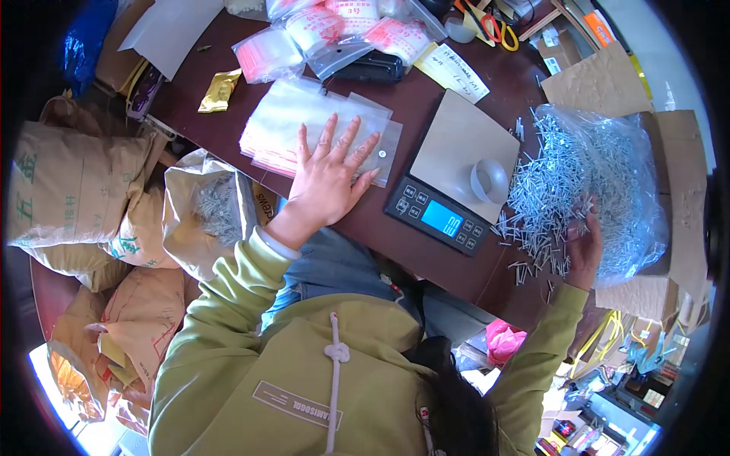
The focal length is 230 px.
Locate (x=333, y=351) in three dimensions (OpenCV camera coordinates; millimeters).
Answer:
(-31, 123, 206)

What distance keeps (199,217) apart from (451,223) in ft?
1.857

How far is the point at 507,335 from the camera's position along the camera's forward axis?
634 millimetres

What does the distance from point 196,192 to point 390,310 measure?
50.9cm

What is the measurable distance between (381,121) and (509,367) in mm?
456

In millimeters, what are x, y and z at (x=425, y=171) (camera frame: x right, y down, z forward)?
(81, -73, 301)

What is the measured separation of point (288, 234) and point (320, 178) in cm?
7.9

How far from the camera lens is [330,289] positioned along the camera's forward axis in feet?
1.155

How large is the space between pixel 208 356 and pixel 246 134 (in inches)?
11.34

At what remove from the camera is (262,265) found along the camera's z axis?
0.253 m

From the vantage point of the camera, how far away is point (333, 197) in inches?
11.17

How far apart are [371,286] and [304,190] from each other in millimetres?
208

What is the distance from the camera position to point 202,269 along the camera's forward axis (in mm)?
363

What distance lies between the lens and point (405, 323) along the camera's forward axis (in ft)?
1.057

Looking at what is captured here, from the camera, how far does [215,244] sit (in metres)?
0.435

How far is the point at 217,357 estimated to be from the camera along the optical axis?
0.167 metres

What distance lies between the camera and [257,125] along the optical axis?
28.7cm

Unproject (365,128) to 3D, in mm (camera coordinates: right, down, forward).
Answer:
(1, -143, 320)
